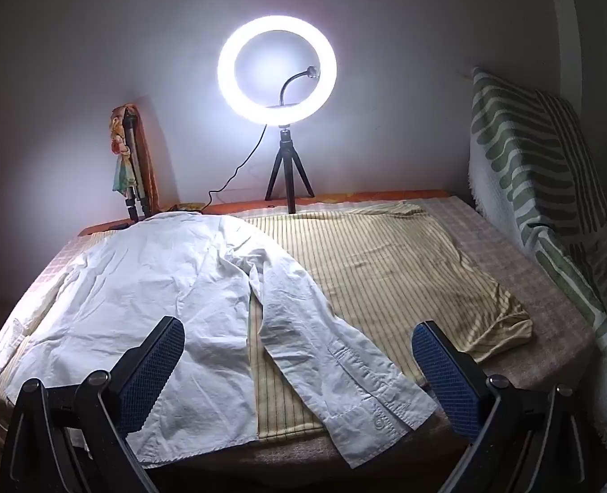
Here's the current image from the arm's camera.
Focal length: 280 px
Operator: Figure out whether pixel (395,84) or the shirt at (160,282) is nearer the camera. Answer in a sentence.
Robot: Of the shirt at (160,282) and pixel (395,84), the lower depth value goes to the shirt at (160,282).
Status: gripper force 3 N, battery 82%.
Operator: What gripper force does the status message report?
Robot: 3 N
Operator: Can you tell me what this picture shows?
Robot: Two gripper jaws with dark blue textured pads reach toward a white long-sleeved shirt and a striped yellowish cloth on a covered surface, with a lit ring light on a tripod behind them and a green and white striped cloth on the right.
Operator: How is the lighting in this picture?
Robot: The room is fairly dim toward the edges, with a very bright, overexposed glow from the light near the back wall.
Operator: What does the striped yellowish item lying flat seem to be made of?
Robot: It seems to be made of soft woven fabric.
